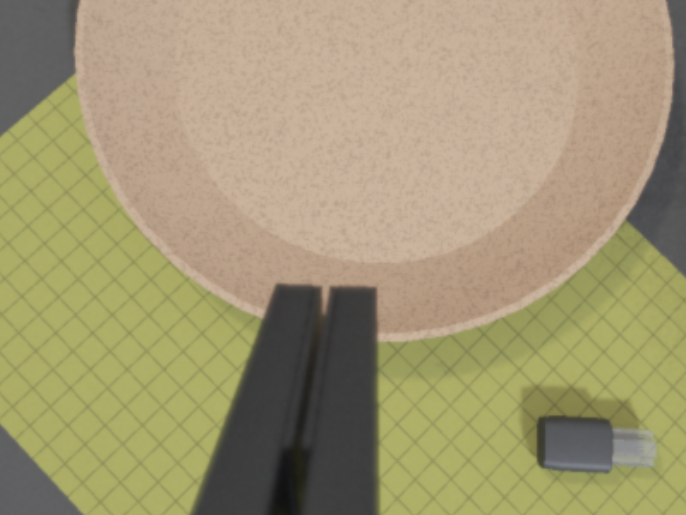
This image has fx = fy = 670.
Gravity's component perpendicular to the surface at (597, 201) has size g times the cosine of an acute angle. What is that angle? 38 degrees.
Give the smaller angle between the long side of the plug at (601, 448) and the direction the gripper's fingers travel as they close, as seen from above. 1 degree.
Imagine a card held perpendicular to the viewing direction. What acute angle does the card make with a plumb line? 83 degrees.
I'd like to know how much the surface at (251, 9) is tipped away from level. 0 degrees.
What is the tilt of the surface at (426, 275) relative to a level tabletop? 35 degrees.
